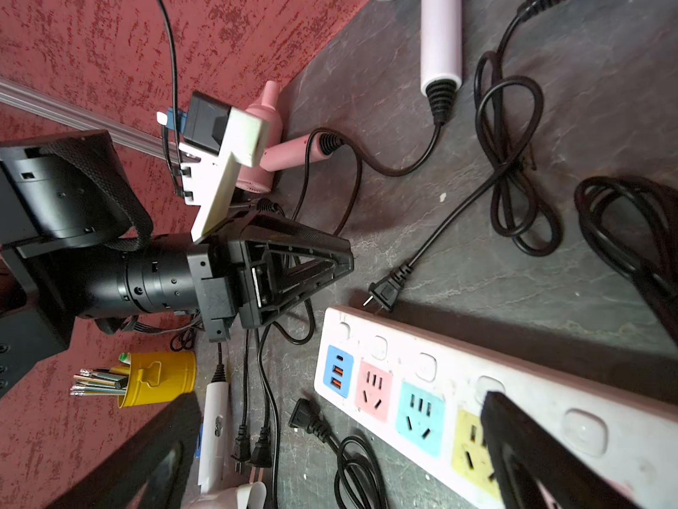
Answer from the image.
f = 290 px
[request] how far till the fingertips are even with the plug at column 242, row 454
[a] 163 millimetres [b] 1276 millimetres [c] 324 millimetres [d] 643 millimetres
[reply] a
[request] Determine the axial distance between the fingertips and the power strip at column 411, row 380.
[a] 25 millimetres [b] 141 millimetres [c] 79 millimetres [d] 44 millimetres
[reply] c
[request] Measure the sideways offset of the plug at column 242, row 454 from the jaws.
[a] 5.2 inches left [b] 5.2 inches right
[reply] a
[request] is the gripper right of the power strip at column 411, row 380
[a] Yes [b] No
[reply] b
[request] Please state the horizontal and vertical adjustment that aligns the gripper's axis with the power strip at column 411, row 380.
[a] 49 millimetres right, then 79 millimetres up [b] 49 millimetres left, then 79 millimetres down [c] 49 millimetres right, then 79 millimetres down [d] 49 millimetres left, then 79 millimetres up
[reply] c
